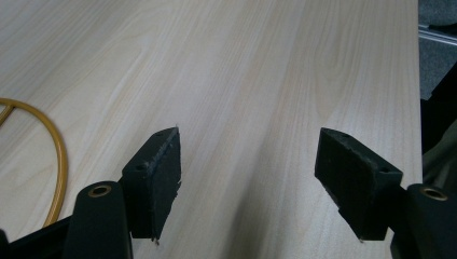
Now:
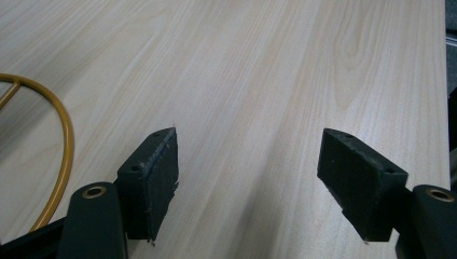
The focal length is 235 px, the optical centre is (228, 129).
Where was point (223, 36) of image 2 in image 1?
[209, 51]
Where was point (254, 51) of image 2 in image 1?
[239, 66]
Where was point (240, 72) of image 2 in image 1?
[226, 88]
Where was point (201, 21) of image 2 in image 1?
[187, 37]
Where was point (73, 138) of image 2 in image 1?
[67, 159]
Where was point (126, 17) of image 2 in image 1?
[114, 36]
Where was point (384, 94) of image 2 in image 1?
[362, 104]
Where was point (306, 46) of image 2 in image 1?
[288, 60]
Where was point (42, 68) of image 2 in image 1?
[33, 90]
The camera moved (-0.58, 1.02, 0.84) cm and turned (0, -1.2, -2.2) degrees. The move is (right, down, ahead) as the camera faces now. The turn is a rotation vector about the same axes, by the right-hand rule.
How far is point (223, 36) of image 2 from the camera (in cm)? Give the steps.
In image 1: (209, 51)
Lens distortion: small
Corrected for the turn = (209, 51) rotated by (0, 1.2, 2.2) degrees = (217, 51)
Shift in y = 51 − 36 = 15 px
Pixels from centre = 51 − 129 = -78 px
Depth = (focal length × move down − pixels from centre × move ahead) / shift = (235 × 1.02 − (-78) × 0.84) / 15 = (239.7 − (-65.52)) / 15 = 305.22 / 15 = 20.3 cm
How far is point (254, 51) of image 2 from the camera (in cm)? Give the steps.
In image 1: (239, 66)
Lens distortion: small
Corrected for the turn = (239, 66) rotated by (0, 1.2, 2.2) degrees = (246, 66)
Shift in y = 66 − 51 = 15 px
Pixels from centre = 66 − 129 = -63 px
Depth = (focal length × move down − pixels from centre × move ahead) / shift = (235 × 1.02 − (-63) × 0.84) / 15 = (239.7 − (-52.92)) / 15 = 292.62 / 15 = 19.5 cm
